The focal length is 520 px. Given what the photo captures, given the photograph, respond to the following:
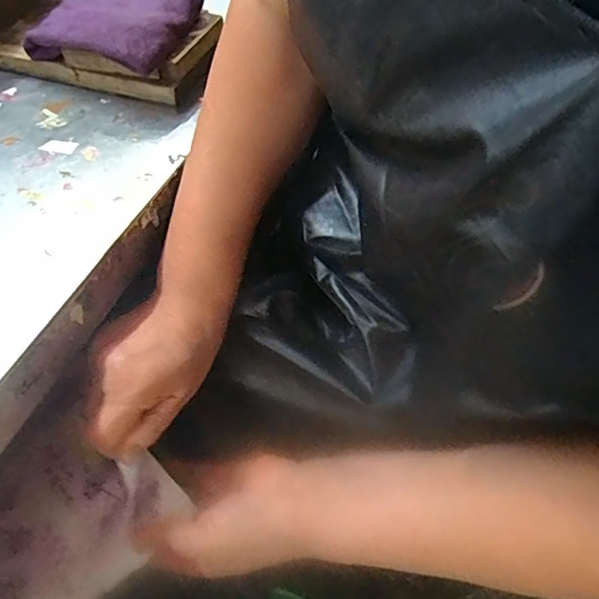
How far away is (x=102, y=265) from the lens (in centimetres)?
33.4

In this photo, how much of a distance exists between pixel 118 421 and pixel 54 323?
7.3 cm

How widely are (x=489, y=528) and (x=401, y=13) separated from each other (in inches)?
10.95

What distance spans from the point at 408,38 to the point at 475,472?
10.02 inches

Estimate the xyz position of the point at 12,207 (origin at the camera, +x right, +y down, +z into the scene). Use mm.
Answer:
(-204, -65, 355)

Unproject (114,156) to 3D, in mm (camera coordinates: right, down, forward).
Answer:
(-146, -112, 399)

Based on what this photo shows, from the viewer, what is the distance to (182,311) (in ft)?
1.16

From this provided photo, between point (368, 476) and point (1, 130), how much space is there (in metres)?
0.39

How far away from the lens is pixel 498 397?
342 millimetres

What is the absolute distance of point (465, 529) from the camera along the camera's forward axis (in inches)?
12.57

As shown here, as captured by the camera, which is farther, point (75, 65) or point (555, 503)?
point (75, 65)

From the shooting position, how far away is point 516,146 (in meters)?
0.20

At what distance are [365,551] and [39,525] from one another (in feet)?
0.76

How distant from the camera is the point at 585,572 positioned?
0.961 ft

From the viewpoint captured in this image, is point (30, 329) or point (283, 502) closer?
point (30, 329)

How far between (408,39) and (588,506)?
0.856 feet

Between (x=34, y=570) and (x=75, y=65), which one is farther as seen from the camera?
(x=75, y=65)

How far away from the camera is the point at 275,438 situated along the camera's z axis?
0.40 metres

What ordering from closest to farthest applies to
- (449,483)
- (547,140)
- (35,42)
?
(547,140) → (449,483) → (35,42)

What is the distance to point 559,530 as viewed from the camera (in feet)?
0.99

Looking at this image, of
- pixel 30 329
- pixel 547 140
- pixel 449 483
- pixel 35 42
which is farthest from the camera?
pixel 35 42

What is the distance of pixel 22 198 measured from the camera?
361 millimetres

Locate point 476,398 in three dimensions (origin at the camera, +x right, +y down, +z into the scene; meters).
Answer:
(0.113, 0.064, 0.348)
